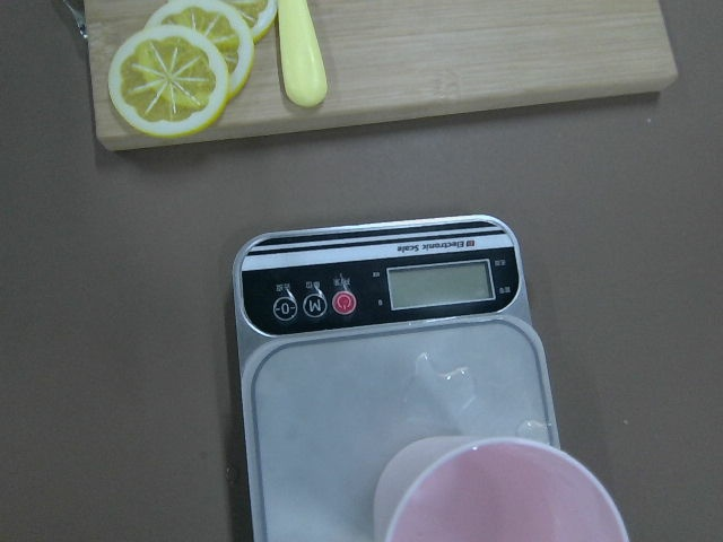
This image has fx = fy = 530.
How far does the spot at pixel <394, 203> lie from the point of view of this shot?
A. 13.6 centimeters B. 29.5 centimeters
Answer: B. 29.5 centimeters
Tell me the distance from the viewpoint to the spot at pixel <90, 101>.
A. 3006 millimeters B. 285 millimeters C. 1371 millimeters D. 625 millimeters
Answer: B. 285 millimeters
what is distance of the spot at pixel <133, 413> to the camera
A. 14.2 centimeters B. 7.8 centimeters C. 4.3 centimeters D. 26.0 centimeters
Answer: D. 26.0 centimeters
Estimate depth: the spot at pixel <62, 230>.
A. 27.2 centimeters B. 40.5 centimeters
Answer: A. 27.2 centimeters
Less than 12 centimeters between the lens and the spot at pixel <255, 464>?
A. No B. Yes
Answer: A. No
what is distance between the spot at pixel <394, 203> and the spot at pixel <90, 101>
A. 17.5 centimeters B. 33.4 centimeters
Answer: A. 17.5 centimeters
